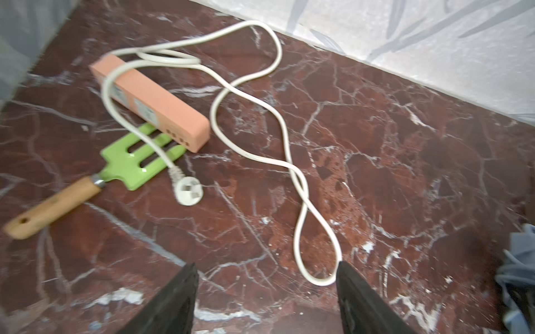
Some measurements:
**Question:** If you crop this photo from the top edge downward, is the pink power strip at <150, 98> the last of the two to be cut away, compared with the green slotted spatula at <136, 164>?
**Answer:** no

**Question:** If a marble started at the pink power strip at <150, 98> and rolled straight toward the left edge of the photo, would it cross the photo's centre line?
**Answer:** no

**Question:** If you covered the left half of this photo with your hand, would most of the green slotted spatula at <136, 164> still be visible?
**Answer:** no

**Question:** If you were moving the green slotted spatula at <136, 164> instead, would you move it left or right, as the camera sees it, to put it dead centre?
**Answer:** right

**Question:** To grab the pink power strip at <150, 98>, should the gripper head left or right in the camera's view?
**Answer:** left

